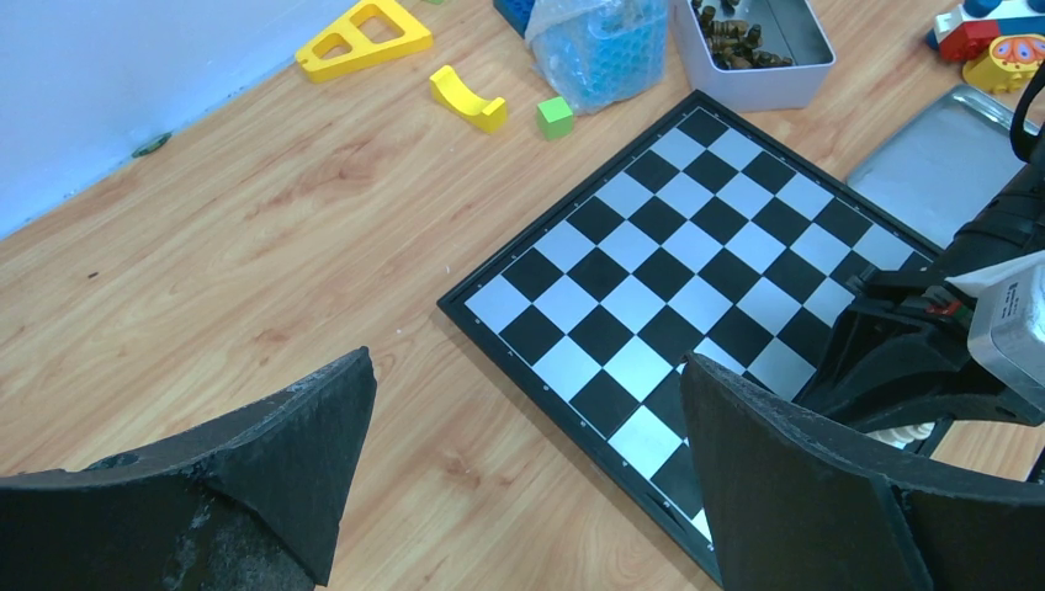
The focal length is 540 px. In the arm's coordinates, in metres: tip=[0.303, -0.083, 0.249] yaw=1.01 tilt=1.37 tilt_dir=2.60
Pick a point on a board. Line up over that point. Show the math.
Board: pixel (698, 253)
Where the gripper would land: (545, 488)
Offset right in the picture ≈ 0.120 m
Offset up in the picture ≈ 0.173 m
Picture right, in the arm's axes = (cos(yaw), sin(yaw)) = (cos(1.01), sin(1.01)) = (0.532, 0.847)
Picture up, in the arm's axes = (-sin(yaw), cos(yaw)) = (-0.847, 0.532)
Move = offset right × picture right + offset up × picture up = 0.120 × (0.532, 0.847) + 0.173 × (-0.847, 0.532) = (-0.083, 0.194) m
New position = tip + move = (0.303, -0.083) + (-0.083, 0.194) = (0.220, 0.111) m
Distance to move = √((-0.083)² + 0.194²) = 0.211 m
Lined up before moving (within 0.02 m)? 0.211 ≥ 0.02, so no
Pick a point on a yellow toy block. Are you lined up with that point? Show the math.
Yellow toy block: pixel (481, 111)
Where the gripper would land: (545, 488)
Offset right in the picture ≈ -0.058 m
Offset up in the picture ≈ 0.330 m
Picture right, in the arm's axes = (cos(yaw), sin(yaw)) = (cos(1.01), sin(1.01)) = (0.532, 0.847)
Picture up, in the arm's axes = (-sin(yaw), cos(yaw)) = (-0.847, 0.532)
Move = offset right × picture right + offset up × picture up = -0.058 × (0.532, 0.847) + 0.330 × (-0.847, 0.532) = (-0.310, 0.126) m
New position = tip + move = (0.303, -0.083) + (-0.310, 0.126) = (-0.007, 0.043) m
Distance to move = √((-0.310)² + 0.126²) = 0.335 m
Lined up (within 0.02 m)? 0.335 ≥ 0.02, so no
